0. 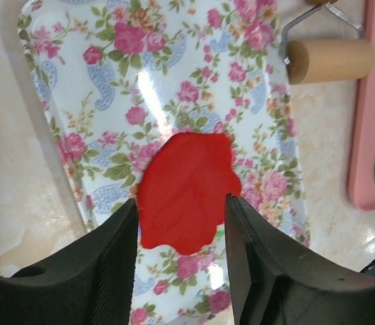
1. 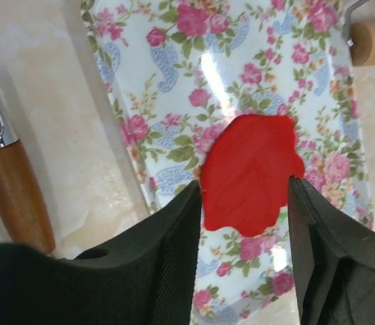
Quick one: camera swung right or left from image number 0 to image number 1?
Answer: left
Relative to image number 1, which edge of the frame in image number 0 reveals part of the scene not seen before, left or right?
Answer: right
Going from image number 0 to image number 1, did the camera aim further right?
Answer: no
